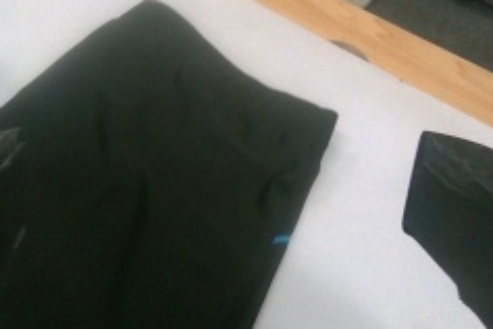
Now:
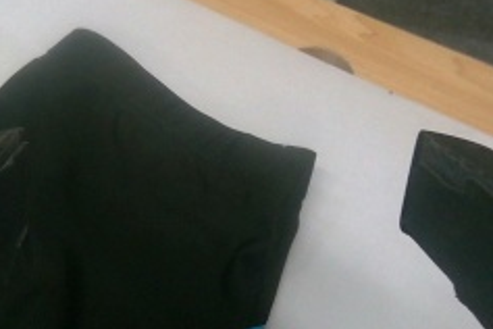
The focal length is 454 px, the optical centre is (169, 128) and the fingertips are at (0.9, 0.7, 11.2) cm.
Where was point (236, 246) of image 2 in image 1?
[271, 174]
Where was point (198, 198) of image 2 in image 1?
[242, 138]
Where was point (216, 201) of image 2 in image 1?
[256, 141]
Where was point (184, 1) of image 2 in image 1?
out of view
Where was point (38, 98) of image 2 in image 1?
[114, 50]
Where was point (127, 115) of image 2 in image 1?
[187, 69]
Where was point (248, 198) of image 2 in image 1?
[282, 142]
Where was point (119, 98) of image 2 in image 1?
[181, 55]
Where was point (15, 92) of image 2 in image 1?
[95, 44]
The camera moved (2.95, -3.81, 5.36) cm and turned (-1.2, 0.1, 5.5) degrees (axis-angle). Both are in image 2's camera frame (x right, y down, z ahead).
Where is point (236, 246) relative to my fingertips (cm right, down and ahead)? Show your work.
In image 1: (271, 174)
Lens distortion: small
Without the rotation = (271, 174) rotated by (1.2, -0.1, -5.5) degrees = (273, 154)
Parallax in y = 154 - 246 = -92 px
Pixels from centre = 154 - 128 = 26 px
Depth = (focal length * move down - pixels from centre * move ahead) / parallax = (454 * (-3.81) - 26 * 5.36) / (-92) = (-1729.74 - 139.36) / (-92) = -1869.1 / (-92) = 20.3 cm
Right of the camera = (x - centre x) * depth / focal length = (236 - 169) * 20.3 / 454 = 3.0 cm
Down from the camera = (y - centre y) * depth / focal length = (246 - 128) * 20.3 / 454 = 5.3 cm
Offset = (right, down, depth) - fingertips = (3.0, 5.3, 20.3) - (0.9, 0.7, 11.2) = (2.1, 4.6, 9.1) cm
If I closed now, would that point be between the fingertips? no
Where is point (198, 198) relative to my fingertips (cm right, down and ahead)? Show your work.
In image 1: (242, 138)
Lens distortion: small
Without the rotation = (242, 138) rotated by (1.2, -0.1, -5.5) degrees = (241, 122)
Parallax in y = 122 - 198 = -76 px
Pixels from centre = 122 - 128 = -6 px
Depth = (focal length * move down - pixels from centre * move ahead) / parallax = (454 * (-3.81) - (-6) * 5.36) / (-76) = (-1729.74 - (-32.16)) / (-76) = -1697.58 / (-76) = 22.3 cm
Right of the camera = (x - centre x) * depth / focal length = (198 - 169) * 22.3 / 454 = 1.4 cm
Down from the camera = (y - centre y) * depth / focal length = (198 - 128) * 22.3 / 454 = 3.4 cm
Offset = (right, down, depth) - fingertips = (1.4, 3.4, 22.3) - (0.9, 0.7, 11.2) = (0.5, 2.7, 11.1) cm
If I closed now, would that point be between the fingertips? no
